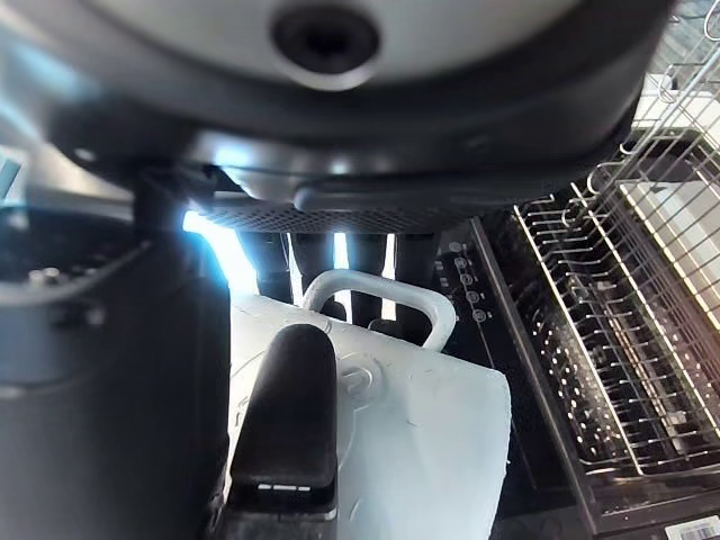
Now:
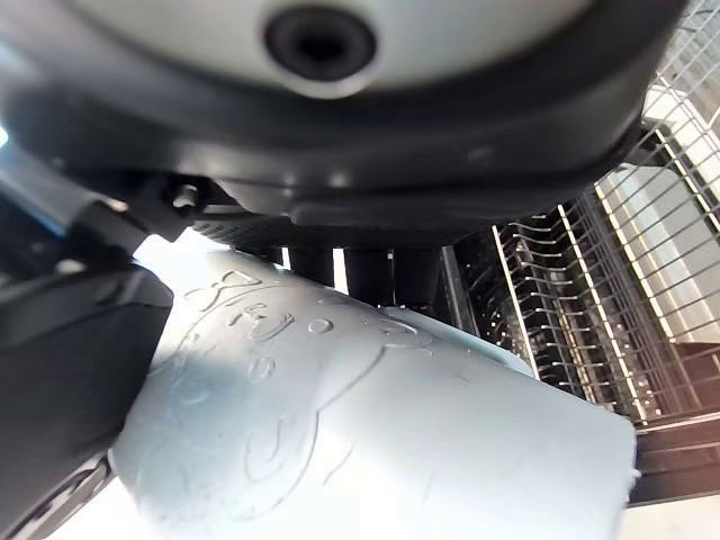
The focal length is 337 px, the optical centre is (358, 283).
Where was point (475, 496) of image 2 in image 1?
out of view
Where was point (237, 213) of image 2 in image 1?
on the gripper
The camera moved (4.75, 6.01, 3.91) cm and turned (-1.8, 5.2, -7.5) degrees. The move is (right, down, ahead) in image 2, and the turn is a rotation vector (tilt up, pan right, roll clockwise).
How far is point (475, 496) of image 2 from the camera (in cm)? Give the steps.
Same point in image 1: out of view, so can't triangulate
Depth by eye ≈ 6.0 cm
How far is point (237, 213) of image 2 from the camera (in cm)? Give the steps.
Same point in image 1: it moves with the camera, so can't triangulate
Depth by eye ≈ 8.8 cm
